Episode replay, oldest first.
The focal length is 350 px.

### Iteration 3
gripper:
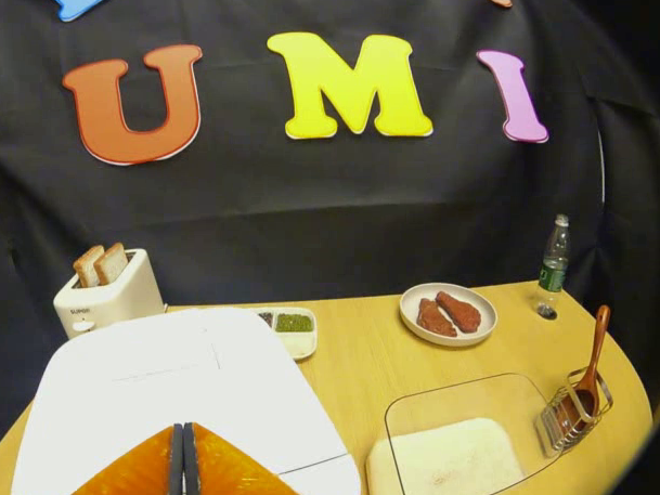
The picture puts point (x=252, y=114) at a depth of 25.1 inches.
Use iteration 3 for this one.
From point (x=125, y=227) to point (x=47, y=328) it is 15.0 inches.
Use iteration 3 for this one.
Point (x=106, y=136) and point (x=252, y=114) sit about 11.9 inches from each other.

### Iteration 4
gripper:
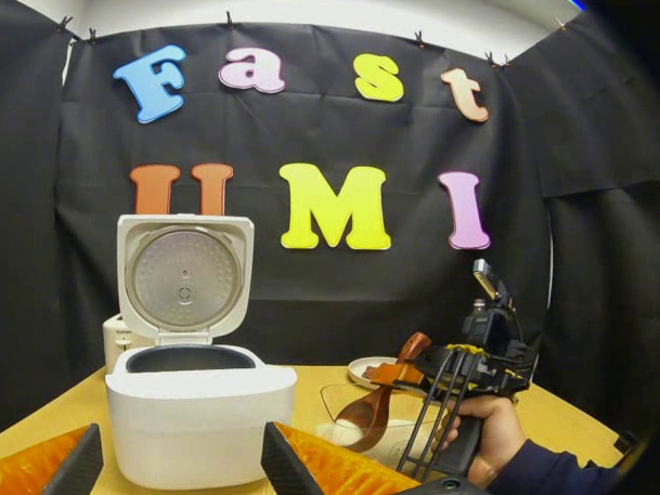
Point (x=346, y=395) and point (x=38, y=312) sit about 33.1 inches from each other.
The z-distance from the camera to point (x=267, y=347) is 37.5 inches.
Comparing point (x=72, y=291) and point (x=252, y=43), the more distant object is point (x=252, y=43).

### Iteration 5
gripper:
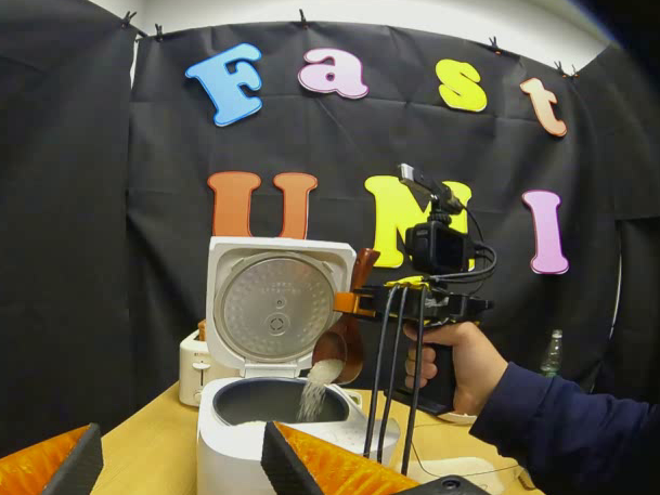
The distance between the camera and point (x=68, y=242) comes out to 26.1 inches.
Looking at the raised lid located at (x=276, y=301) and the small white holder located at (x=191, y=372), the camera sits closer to the raised lid.
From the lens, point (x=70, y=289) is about 26.0 inches away.
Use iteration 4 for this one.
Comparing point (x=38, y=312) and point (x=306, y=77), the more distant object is point (x=306, y=77).

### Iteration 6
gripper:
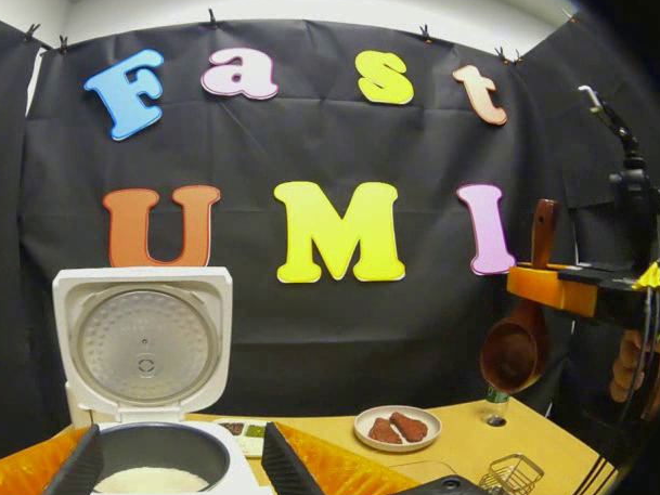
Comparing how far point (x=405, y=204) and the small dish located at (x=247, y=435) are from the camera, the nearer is the small dish located at (x=247, y=435).
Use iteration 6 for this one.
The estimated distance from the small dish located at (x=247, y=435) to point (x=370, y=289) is 19.4 inches.

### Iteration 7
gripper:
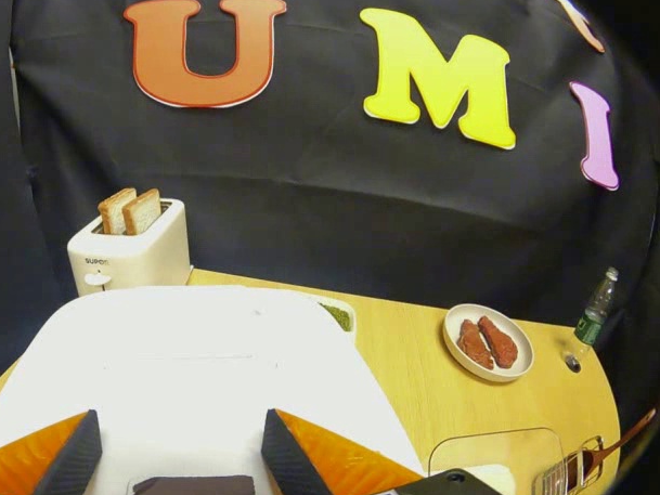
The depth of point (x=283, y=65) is 21.3 inches.

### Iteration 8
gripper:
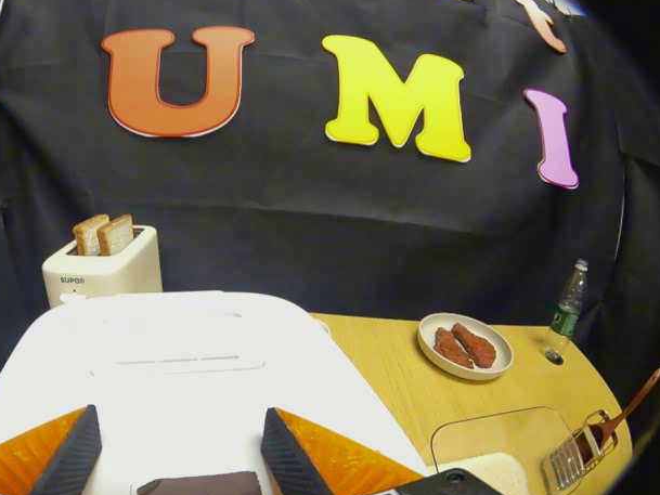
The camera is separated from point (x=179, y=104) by 22.0 inches.
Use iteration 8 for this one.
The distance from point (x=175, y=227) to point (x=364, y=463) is 23.8 inches.
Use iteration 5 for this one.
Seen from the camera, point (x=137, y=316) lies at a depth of 34.1 inches.
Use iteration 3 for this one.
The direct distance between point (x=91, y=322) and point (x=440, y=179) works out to 30.2 inches.
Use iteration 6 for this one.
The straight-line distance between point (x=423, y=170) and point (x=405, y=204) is 5.1 inches.
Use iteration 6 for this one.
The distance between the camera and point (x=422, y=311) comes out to 35.5 inches.
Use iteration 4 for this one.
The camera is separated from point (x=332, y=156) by 41.3 inches.
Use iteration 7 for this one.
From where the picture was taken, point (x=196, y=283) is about 22.6 inches away.
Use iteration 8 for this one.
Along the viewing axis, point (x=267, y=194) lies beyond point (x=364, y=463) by 21.3 inches.
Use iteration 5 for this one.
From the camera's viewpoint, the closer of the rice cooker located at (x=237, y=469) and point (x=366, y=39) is the rice cooker located at (x=237, y=469).
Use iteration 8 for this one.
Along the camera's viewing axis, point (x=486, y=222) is 30.0 inches out.
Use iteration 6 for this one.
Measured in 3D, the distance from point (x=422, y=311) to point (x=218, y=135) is 29.6 inches.
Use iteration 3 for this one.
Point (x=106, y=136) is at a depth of 22.1 inches.
